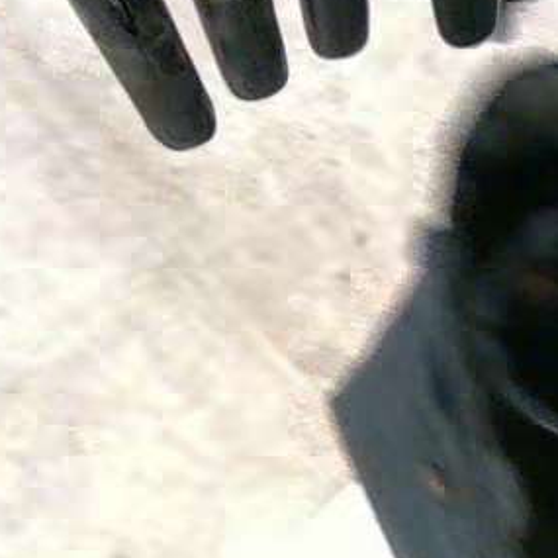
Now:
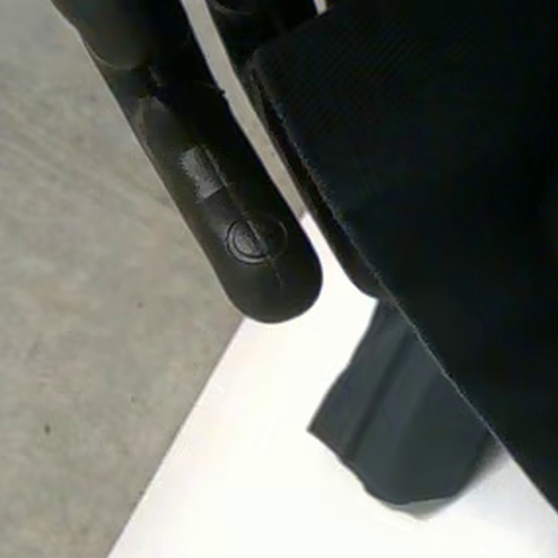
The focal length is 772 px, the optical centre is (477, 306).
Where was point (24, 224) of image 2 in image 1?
[168, 356]
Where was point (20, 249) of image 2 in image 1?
[156, 379]
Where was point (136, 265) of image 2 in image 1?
[254, 419]
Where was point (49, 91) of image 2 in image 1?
[232, 242]
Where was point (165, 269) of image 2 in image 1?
[279, 430]
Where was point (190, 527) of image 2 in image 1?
out of view
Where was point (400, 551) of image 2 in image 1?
out of view
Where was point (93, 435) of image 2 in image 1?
out of view
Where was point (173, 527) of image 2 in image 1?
out of view
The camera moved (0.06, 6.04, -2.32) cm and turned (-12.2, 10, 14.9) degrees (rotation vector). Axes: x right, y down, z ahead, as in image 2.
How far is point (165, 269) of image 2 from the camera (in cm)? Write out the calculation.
Match in image 1: (279, 430)
Lens distortion: small
With the camera's turn undone = (279, 430) rotated by (12.2, -10, -14.9) degrees = (153, 335)
Shift in y = 335 - 269 = 66 px
Pixels from centre = 335 - 306 = 29 px
Depth = (focal length * move down - pixels from centre * move ahead) / shift = (772 * 6.04 - 29 * (-2.32)) / 66 = (4662.88 - (-67.28)) / 66 = 4730.16 / 66 = 71.7 cm
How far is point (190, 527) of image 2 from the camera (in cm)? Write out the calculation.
Match in image 1: out of view, so can't triangulate
Depth by eye ~ 55.4 cm
